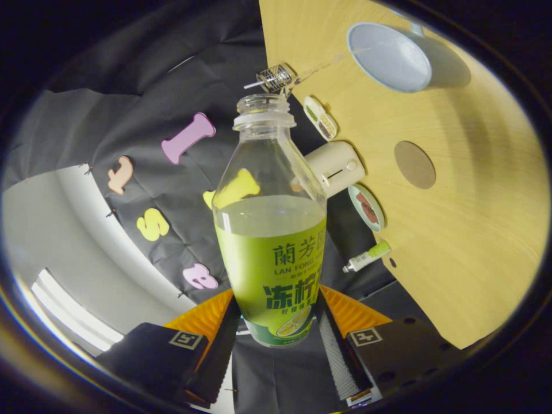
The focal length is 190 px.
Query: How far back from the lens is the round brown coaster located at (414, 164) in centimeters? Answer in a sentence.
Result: Along the camera's viewing axis, the round brown coaster located at (414, 164) is 28.5 cm out.
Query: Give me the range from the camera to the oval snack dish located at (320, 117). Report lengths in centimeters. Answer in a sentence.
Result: Looking through the camera, the oval snack dish located at (320, 117) is about 54.7 cm away.
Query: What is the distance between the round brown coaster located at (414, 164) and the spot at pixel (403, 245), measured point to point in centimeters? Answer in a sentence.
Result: The distance from the round brown coaster located at (414, 164) to the spot at pixel (403, 245) is 41.8 cm.
